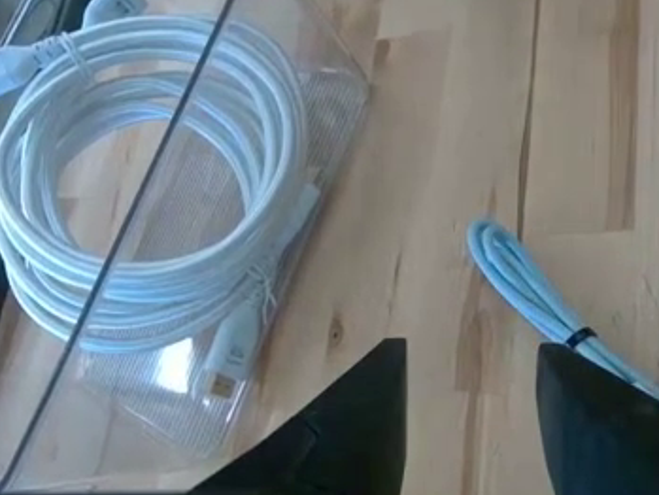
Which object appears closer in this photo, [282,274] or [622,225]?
[622,225]

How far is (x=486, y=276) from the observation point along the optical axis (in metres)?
0.224

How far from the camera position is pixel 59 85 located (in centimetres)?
30.8

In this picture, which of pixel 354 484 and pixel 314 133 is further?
pixel 314 133

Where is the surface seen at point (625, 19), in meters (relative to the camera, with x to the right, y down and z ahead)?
(0.123, -0.095, 0.241)

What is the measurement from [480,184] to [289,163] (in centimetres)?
8.5

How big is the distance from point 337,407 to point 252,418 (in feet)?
0.728

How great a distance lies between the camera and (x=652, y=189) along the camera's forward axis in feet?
0.700

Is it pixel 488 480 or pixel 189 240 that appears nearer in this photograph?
pixel 488 480

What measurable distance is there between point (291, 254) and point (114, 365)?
0.132 meters

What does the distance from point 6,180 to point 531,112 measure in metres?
0.234

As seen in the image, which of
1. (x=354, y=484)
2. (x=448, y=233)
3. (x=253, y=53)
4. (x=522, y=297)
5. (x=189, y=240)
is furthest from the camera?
(x=189, y=240)

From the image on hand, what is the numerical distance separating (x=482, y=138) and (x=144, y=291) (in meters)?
0.160

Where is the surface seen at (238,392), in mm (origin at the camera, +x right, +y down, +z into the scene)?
(-42, 69, 301)

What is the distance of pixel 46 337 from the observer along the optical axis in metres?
0.404

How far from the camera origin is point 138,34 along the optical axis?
30.9 cm

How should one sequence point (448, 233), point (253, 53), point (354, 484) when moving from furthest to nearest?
point (253, 53) → point (448, 233) → point (354, 484)

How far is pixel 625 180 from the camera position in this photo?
220 millimetres

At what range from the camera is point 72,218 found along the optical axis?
430 mm

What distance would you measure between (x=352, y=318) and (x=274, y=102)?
4.17 inches

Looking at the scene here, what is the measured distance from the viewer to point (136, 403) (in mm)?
338

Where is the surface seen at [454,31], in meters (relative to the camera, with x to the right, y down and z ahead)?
(0.061, -0.105, 0.292)

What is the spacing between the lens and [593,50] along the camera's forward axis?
0.805 ft
